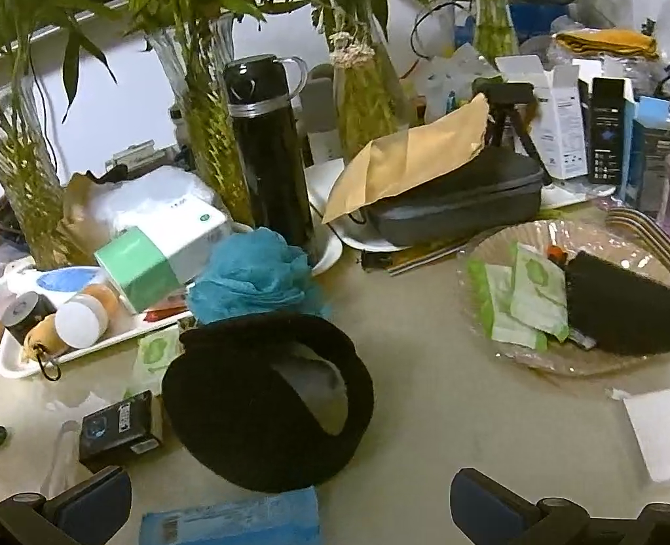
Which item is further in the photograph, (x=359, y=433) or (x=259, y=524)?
(x=359, y=433)

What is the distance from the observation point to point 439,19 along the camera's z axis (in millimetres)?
1100

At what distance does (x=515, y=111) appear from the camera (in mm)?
634

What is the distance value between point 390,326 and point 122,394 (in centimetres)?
26.0

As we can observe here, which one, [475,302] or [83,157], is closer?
[475,302]

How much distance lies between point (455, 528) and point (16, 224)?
86.5cm

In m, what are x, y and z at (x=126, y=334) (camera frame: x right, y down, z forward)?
(-0.214, 0.059, 0.471)

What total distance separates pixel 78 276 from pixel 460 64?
62.4 cm

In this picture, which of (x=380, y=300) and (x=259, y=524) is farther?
(x=380, y=300)

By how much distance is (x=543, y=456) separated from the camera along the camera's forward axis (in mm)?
315

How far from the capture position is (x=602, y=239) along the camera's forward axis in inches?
19.18

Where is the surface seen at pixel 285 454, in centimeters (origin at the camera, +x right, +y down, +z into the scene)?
(-3.0, 11.2, 29.1)

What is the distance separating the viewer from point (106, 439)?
1.110 feet

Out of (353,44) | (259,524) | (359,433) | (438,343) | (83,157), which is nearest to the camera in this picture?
(259,524)

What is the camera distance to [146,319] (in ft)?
1.594

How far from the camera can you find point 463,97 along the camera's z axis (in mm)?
663

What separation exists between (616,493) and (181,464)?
0.327 m

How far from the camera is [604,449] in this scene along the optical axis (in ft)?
1.008

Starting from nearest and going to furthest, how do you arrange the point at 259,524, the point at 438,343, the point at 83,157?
the point at 259,524 → the point at 438,343 → the point at 83,157

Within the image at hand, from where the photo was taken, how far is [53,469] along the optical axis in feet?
1.152

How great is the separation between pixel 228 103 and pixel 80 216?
10.46 inches

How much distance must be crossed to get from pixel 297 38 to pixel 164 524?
1044mm

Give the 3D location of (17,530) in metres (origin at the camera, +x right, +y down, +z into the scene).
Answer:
(-0.052, 0.041, 0.060)
